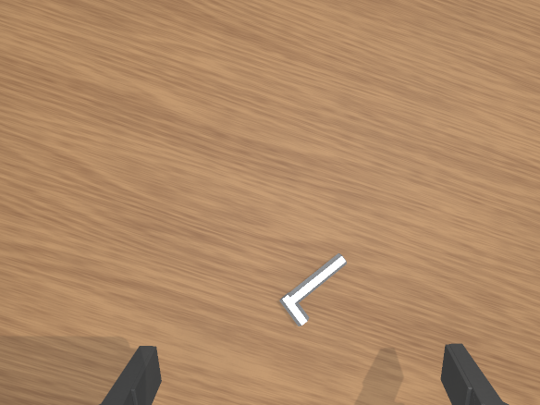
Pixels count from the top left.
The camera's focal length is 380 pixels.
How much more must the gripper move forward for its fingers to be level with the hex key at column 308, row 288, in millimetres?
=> Moving straight along its axis, the tool tip reaches the level of the hex key at column 308, row 288 after 28mm.
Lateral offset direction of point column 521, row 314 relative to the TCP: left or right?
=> From the hand's current position, point column 521, row 314 is to the right.
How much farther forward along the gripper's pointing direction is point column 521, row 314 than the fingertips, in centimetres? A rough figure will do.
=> For the fingertips to be even with point column 521, row 314, the arm must advance 4cm.
